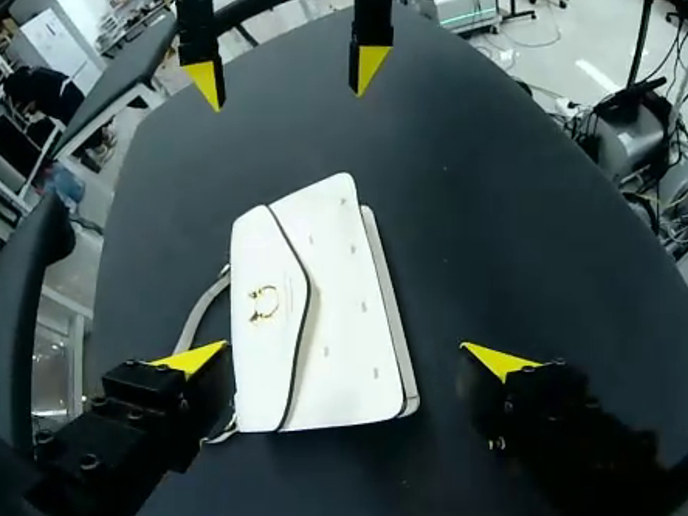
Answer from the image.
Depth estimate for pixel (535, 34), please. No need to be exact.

148 centimeters

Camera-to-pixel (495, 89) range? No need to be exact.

35 centimeters

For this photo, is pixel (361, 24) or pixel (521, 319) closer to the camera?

Pixel (361, 24)

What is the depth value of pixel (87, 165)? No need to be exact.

132 centimeters

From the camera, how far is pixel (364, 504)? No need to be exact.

21 centimeters

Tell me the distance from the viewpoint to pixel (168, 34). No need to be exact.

132 centimeters

